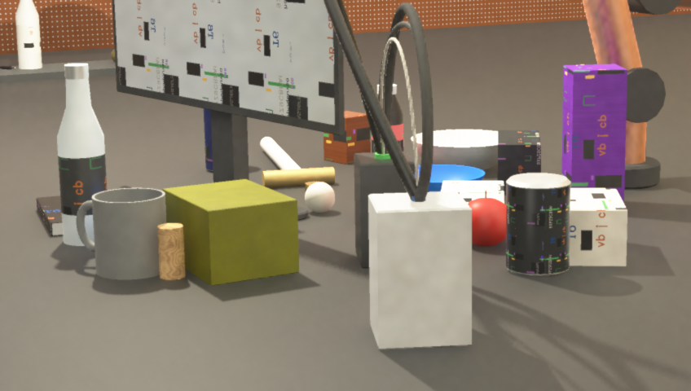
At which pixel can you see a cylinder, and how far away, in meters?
(171, 251), 1.579 meters

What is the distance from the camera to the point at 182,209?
1616 millimetres

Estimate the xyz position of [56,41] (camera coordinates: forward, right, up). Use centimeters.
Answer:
(421.9, -89.5, 47.8)

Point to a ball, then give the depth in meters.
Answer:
[319,197], 1.900 meters

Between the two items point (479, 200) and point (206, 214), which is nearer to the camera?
point (206, 214)

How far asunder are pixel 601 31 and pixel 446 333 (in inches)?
32.56

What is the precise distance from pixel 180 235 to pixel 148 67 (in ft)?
1.686

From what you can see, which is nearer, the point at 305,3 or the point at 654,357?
the point at 654,357

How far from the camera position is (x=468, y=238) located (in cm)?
130.6

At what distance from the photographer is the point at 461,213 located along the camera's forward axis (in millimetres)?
1301

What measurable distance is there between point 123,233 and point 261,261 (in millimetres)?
163

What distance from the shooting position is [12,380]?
1.258 metres

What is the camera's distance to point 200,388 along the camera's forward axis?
1226 millimetres

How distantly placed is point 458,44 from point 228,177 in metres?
2.388

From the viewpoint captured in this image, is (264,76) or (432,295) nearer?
(432,295)

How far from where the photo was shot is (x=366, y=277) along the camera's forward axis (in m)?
1.584

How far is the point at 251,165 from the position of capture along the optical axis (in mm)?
2284

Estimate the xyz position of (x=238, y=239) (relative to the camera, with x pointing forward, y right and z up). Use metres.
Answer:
(1.565, -0.123, -0.051)

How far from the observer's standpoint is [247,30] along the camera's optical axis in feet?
5.913
